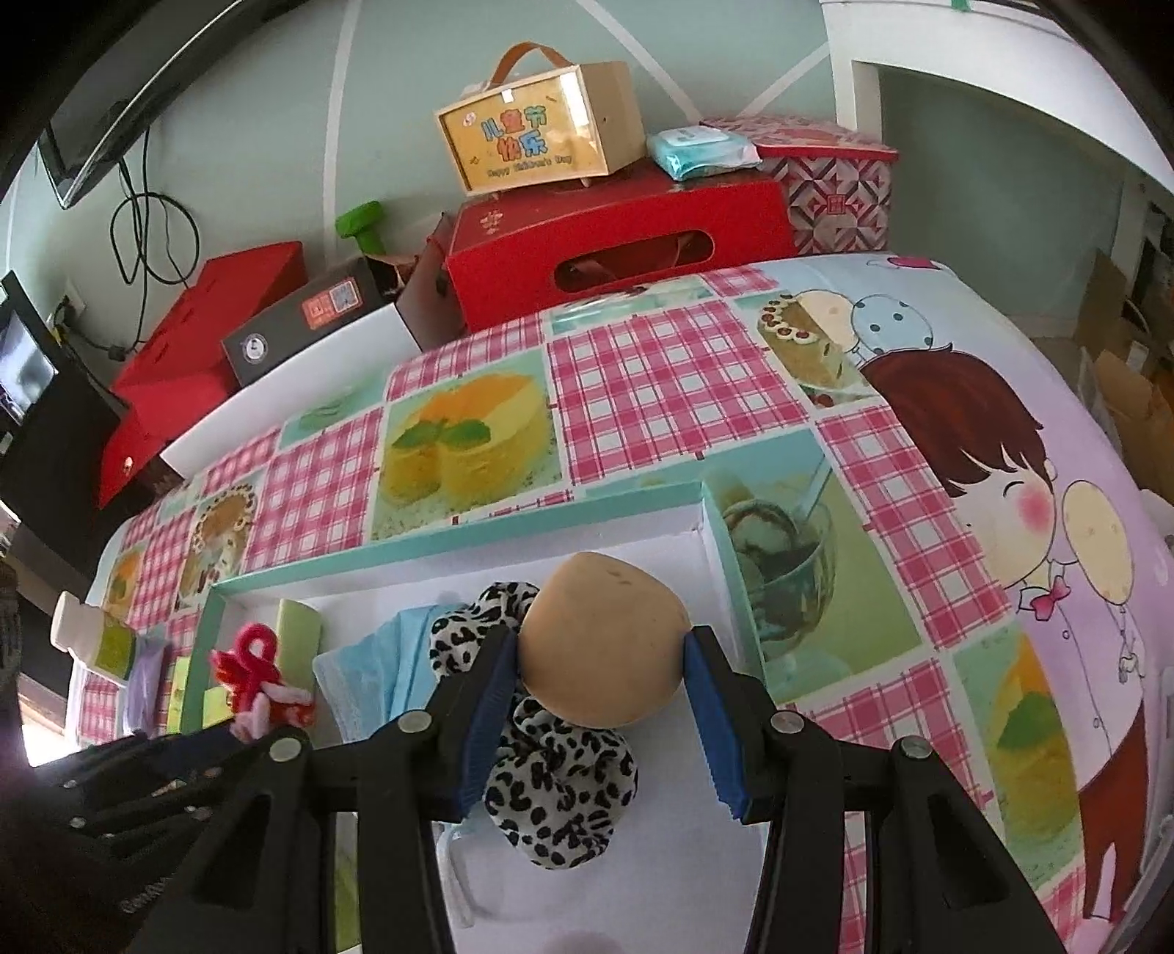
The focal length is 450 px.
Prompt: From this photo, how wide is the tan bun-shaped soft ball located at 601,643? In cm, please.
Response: approx. 4.5 centimeters

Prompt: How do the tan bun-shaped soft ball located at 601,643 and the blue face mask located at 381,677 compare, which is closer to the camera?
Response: the tan bun-shaped soft ball

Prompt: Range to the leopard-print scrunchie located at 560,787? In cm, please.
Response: approx. 10.2 centimeters

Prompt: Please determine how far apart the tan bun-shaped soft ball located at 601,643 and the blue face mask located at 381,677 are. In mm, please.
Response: approx. 94 millimeters

